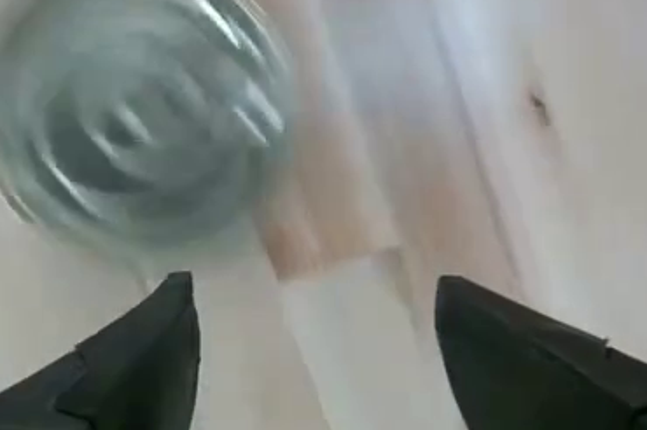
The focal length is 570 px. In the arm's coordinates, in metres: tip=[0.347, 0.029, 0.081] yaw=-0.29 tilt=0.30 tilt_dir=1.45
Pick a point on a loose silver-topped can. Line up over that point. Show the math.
Loose silver-topped can: at (140, 98)
Going straight down, the gripper lands at: (319, 247)
Gap right in the image ≈ -0.061 m
Gap up in the image ≈ 0.051 m
Image right, in the arm's axes = (cos(yaw), sin(yaw)) = (cos(-0.29), sin(-0.29)) = (0.958, -0.286)
Image up, in the arm's axes = (-sin(yaw), cos(yaw)) = (0.286, 0.958)
Move = gap right · image right + gap up · image up = -0.061 · (0.958, -0.286) + 0.051 · (0.286, 0.958) = (-0.044, 0.066) m
New position = tip + move = (0.347, 0.029) + (-0.044, 0.066) = (0.303, 0.095) m
Distance to move = √((-0.044)² + 0.066²) = 0.079 m
Lined up to begin with (within 0.02 m)? 0.079 ≥ 0.02, so no
